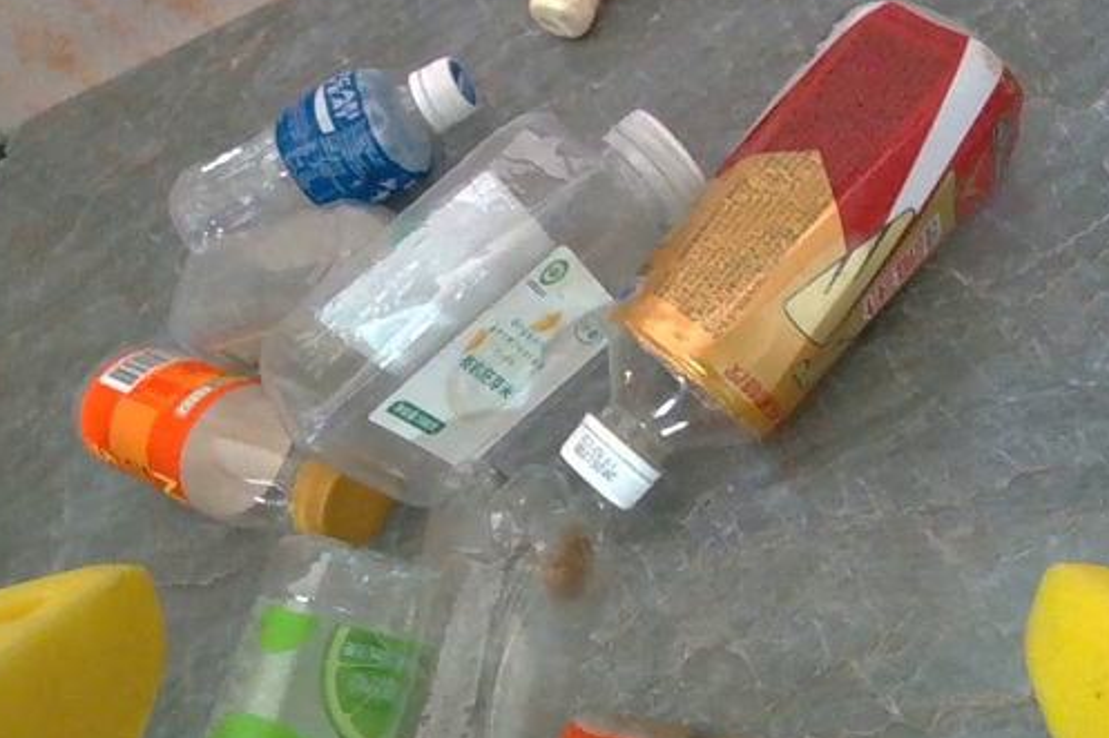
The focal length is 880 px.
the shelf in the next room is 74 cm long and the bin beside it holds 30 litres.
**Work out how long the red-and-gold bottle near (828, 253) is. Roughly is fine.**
approx. 0.18 m

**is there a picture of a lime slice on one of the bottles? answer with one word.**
yes

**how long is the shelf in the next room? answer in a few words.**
74 cm long

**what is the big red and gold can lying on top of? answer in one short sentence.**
it's lying on a clear plastic bottle with a white cap.

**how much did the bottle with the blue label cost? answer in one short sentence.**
i can't tell its price from the photo.

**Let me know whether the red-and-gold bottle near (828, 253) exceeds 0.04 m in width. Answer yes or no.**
yes

